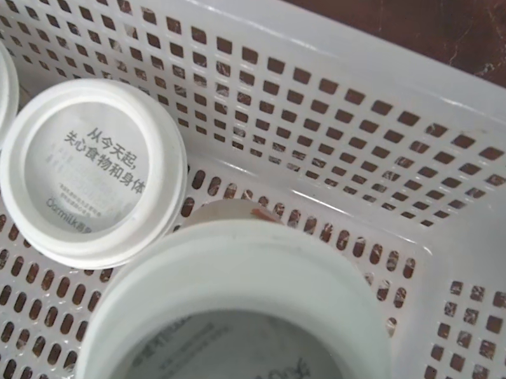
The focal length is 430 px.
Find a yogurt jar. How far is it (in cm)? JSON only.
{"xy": [95, 150], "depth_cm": 17.0}
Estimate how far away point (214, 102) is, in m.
0.201
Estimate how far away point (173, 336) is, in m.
0.087
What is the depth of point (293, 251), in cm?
8.5
